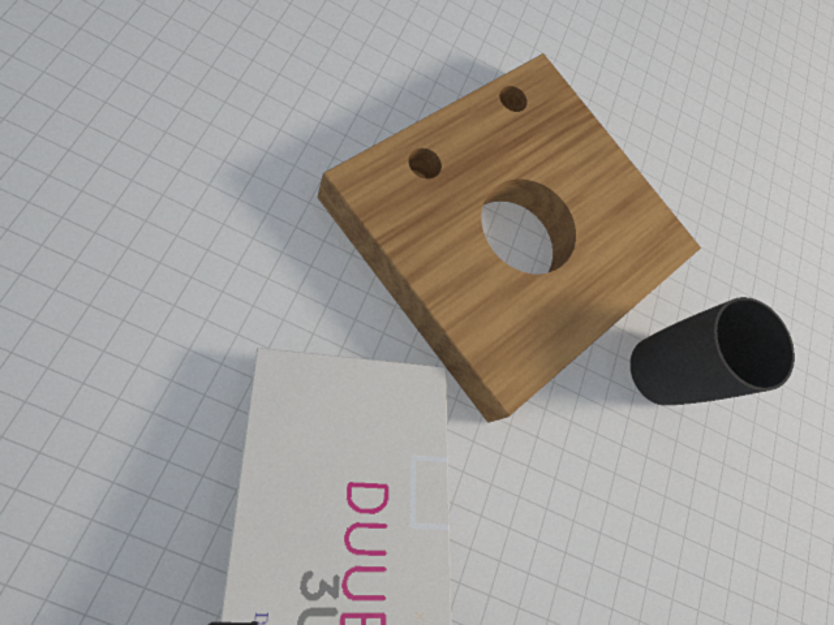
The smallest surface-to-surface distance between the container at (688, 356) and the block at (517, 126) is 1.5 cm.
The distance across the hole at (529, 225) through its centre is 4.2 cm.
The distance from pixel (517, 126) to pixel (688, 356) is 11.7 cm.
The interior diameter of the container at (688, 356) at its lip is 3.3 cm.
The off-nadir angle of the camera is 23 deg.
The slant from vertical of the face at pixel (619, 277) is 90 deg.
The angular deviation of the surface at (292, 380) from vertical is 81 deg.
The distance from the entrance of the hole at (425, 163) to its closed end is 1.8 cm.
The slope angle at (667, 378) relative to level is 88 deg.
